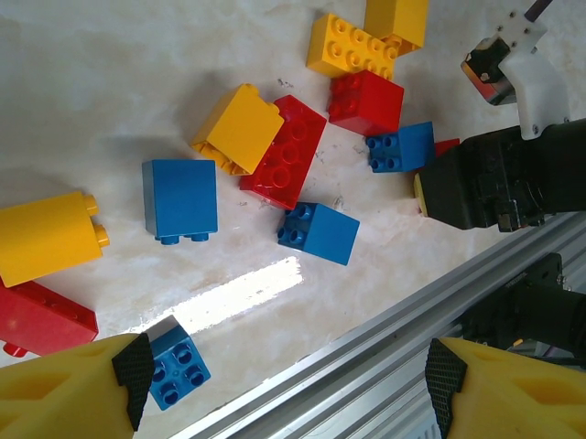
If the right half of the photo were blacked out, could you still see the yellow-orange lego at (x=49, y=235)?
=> yes
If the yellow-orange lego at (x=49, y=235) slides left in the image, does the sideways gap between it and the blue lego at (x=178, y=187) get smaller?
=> no
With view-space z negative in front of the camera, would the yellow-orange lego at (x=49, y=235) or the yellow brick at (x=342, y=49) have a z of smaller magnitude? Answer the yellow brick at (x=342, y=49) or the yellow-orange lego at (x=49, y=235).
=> the yellow-orange lego
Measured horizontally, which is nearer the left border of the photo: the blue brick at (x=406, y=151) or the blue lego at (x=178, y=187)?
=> the blue lego
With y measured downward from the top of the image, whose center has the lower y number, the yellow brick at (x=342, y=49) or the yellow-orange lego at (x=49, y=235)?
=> the yellow brick
